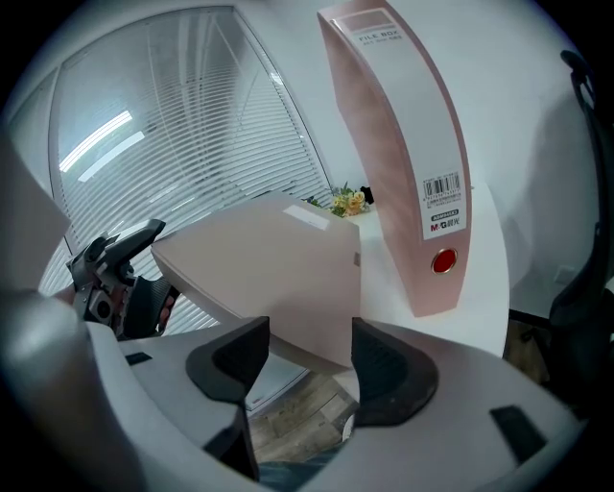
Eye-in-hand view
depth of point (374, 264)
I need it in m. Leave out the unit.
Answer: 0.270
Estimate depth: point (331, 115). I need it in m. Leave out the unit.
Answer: 0.602
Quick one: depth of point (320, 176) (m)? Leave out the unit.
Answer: 0.670
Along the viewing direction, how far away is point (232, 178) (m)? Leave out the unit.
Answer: 0.473
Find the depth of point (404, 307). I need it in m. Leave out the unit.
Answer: 0.164
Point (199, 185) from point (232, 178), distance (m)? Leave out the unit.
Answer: 0.123
